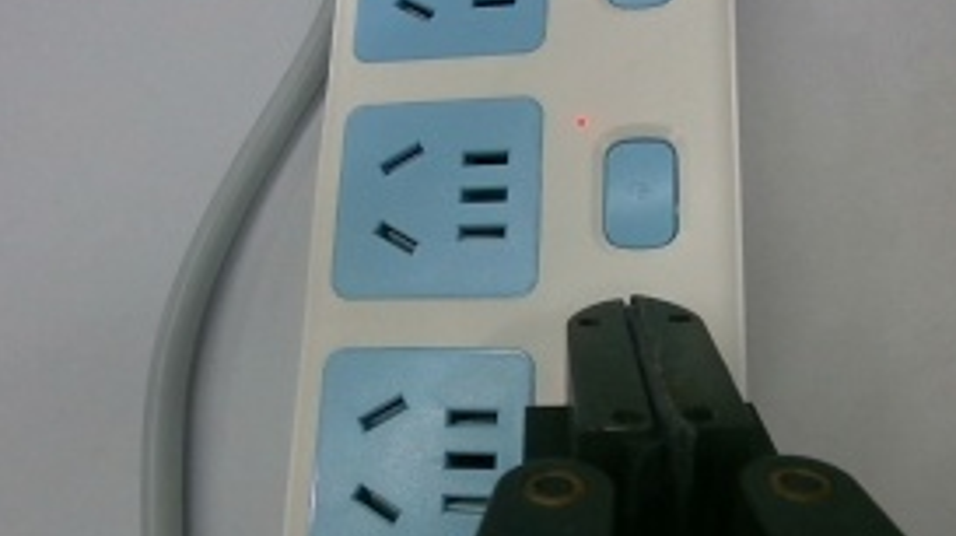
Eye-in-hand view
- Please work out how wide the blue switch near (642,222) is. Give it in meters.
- 0.011 meters
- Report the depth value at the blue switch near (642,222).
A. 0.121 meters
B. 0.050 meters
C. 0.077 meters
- A
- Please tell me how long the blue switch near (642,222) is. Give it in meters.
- 0.018 meters
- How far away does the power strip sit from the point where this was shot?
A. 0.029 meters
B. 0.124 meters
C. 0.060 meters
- B
